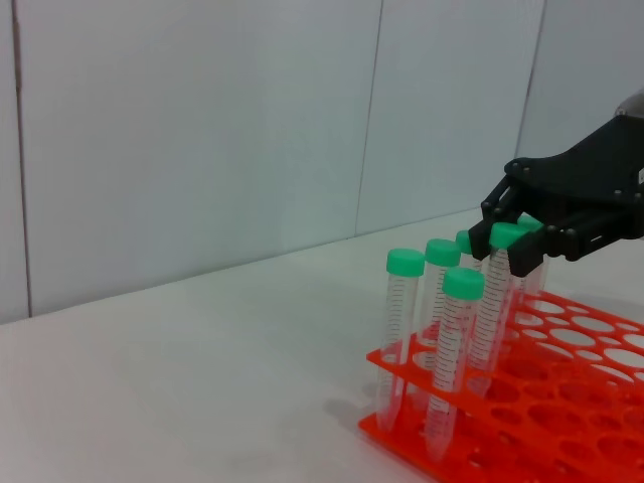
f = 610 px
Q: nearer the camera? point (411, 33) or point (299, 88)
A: It looks like point (299, 88) is nearer.
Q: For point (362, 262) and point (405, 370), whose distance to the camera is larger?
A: Looks like point (362, 262).
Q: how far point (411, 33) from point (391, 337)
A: Best guess: 19.3 in.
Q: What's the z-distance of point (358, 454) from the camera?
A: It's roughly 14.1 in from the lens.
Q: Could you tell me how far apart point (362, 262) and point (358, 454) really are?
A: Estimated: 13.3 in.
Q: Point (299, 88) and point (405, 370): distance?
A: approx 14.6 in
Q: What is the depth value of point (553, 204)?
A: 14.0 in or so.
